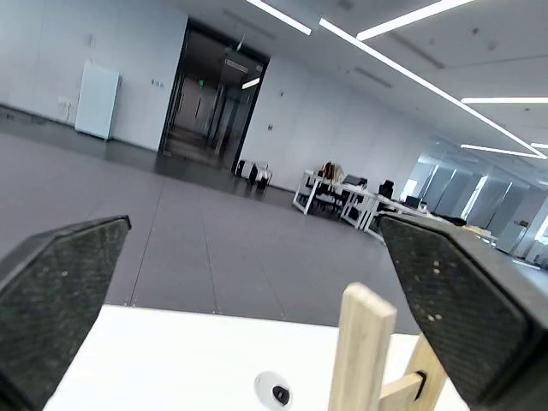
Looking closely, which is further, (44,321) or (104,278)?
(104,278)

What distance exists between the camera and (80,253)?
73 mm

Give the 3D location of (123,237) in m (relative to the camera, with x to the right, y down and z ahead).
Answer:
(-0.053, 0.008, 0.093)

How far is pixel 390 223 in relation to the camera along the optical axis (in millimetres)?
86

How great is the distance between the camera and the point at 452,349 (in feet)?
0.207

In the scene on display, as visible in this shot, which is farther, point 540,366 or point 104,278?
point 104,278

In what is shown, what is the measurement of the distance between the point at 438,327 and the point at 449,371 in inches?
0.40

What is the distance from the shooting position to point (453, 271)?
6.2cm

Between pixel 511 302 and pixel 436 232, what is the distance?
2.3 centimetres

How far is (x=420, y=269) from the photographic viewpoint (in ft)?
0.241

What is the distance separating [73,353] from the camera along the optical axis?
0.232ft

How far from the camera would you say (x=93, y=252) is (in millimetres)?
78

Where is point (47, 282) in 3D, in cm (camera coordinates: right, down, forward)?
(-5.3, 1.6, 6.2)

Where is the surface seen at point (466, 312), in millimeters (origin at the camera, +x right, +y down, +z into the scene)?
(44, 22, 58)

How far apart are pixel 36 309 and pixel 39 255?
0.040 ft

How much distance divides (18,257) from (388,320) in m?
0.208

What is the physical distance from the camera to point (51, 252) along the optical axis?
0.064m

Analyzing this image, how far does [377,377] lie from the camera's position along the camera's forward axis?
0.201m

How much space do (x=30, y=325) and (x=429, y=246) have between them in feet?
0.322

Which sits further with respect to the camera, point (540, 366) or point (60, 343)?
point (60, 343)
